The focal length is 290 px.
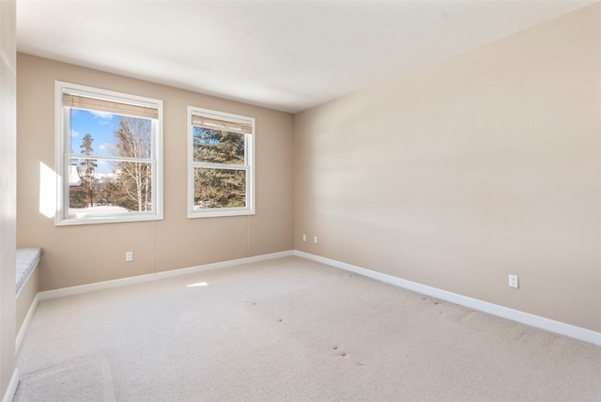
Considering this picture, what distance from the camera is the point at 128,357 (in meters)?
2.04

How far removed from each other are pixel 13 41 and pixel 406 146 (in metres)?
3.50

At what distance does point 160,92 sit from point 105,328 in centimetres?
289

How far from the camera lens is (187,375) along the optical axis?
1.84 m

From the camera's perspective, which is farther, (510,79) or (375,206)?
(375,206)

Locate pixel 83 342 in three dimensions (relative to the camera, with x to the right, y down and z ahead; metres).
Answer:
(-1.69, 1.10, 2.24)

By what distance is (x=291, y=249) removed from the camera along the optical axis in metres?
5.32

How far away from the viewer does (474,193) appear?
2908 mm

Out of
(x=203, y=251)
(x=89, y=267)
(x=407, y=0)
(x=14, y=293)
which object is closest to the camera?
(x=14, y=293)

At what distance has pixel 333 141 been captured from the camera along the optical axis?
450 centimetres

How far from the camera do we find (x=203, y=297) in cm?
319

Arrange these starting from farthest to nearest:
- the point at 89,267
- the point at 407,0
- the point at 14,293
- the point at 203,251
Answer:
the point at 203,251, the point at 89,267, the point at 407,0, the point at 14,293

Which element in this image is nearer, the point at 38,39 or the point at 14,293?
the point at 14,293

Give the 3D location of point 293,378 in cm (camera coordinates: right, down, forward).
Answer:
(-4, 111, 181)

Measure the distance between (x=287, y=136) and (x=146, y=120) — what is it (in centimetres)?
230

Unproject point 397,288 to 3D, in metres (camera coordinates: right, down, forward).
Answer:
(1.18, 1.07, 3.51)

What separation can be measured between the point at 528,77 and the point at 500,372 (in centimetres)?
241

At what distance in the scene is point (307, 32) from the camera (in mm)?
2588

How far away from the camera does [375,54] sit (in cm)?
301

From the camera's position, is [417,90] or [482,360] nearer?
[482,360]

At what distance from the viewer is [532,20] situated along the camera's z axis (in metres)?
2.42

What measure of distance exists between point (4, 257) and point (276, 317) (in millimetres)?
1941

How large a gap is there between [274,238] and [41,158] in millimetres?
3250
